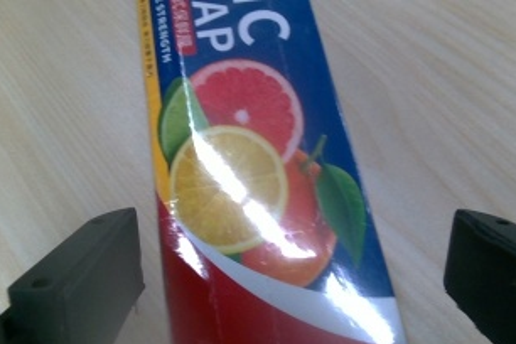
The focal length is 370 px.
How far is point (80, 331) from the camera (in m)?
0.07
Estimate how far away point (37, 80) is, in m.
0.17
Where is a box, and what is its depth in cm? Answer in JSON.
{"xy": [287, 331], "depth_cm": 7.7}
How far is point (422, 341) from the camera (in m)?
0.12
